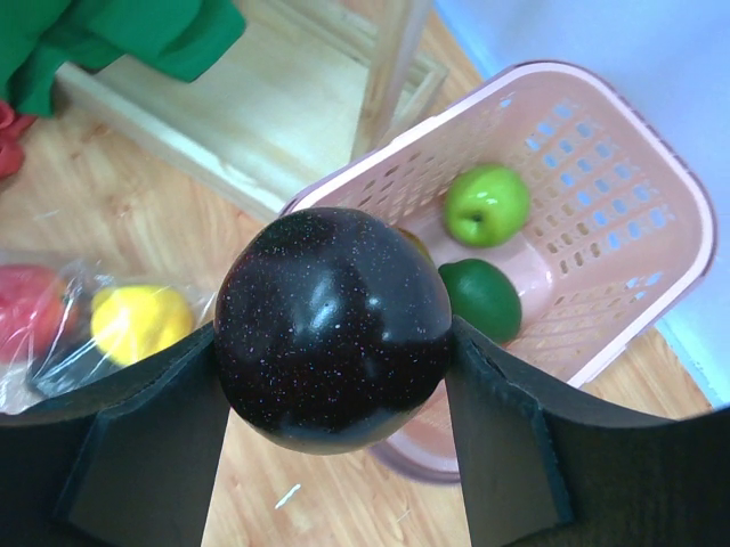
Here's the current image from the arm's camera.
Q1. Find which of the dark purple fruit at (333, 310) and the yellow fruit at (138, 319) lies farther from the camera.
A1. the yellow fruit

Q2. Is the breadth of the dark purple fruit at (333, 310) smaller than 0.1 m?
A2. yes

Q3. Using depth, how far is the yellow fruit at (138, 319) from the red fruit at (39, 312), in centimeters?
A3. 8 cm

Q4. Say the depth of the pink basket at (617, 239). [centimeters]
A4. 38 cm

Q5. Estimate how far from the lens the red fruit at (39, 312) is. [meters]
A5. 0.34 m

